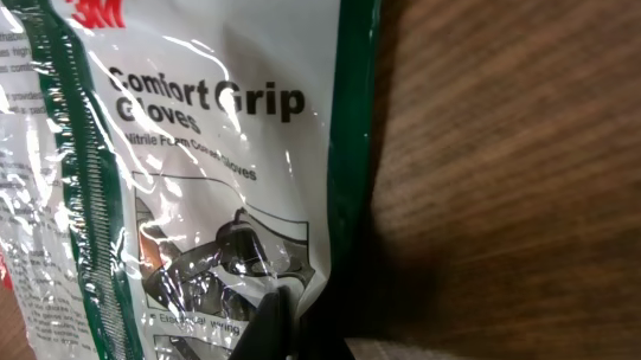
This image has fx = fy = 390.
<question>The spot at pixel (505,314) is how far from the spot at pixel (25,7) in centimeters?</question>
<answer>~12.3 centimetres</answer>
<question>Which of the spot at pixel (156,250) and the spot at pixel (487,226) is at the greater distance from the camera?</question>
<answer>The spot at pixel (156,250)</answer>
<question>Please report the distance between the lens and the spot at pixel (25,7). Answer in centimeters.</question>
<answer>~8.6 centimetres</answer>
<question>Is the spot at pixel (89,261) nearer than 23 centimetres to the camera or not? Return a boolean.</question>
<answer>True</answer>
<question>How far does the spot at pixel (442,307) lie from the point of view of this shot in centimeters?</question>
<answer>~7.6 centimetres</answer>
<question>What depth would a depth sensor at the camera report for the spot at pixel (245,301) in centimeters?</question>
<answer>~9.1 centimetres</answer>
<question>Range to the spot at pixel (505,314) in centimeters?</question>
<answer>~7.0 centimetres</answer>
